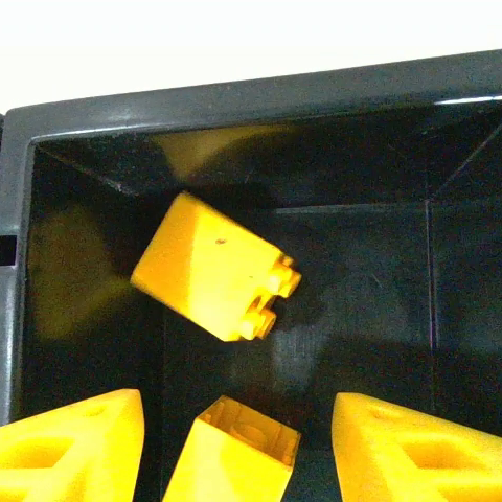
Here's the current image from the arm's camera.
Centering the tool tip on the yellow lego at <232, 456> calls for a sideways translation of 0.2 centimeters to the left.
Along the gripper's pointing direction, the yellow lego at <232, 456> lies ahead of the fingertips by 1.5 centimeters.
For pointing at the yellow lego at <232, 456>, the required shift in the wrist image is down.
